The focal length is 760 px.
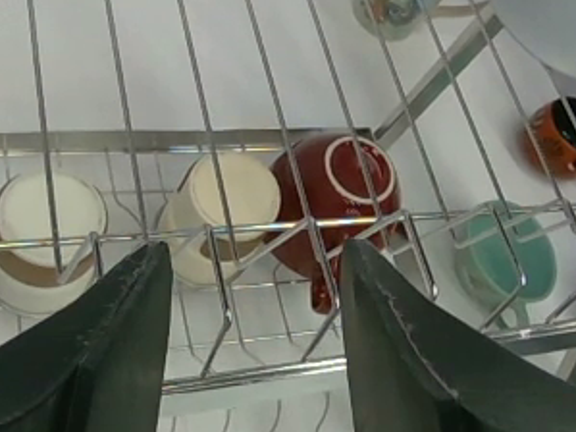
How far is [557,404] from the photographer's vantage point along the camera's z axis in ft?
0.241

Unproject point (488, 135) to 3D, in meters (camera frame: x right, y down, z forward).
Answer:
(0.211, -0.085, 0.804)

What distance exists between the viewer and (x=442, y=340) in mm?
96

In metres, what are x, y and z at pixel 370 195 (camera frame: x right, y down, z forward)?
(0.059, -0.015, 0.545)

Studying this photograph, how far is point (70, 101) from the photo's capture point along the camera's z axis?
64.2 cm

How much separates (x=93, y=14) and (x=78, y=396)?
2.187 feet

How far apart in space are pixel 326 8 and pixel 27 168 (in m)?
0.385

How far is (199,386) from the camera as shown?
200 mm

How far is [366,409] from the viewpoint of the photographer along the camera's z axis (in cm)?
11.8

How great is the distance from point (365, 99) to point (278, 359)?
0.965ft

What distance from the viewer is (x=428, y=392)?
79mm

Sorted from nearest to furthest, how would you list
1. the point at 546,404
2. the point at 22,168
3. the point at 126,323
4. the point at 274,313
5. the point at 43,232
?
1. the point at 546,404
2. the point at 126,323
3. the point at 43,232
4. the point at 22,168
5. the point at 274,313

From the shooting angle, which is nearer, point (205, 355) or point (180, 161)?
point (205, 355)

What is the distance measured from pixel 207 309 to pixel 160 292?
0.468 meters

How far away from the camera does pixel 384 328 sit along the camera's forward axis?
10.2 cm

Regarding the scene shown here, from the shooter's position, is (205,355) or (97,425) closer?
(97,425)

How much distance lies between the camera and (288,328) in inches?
24.06

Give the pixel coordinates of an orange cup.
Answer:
[573, 139]
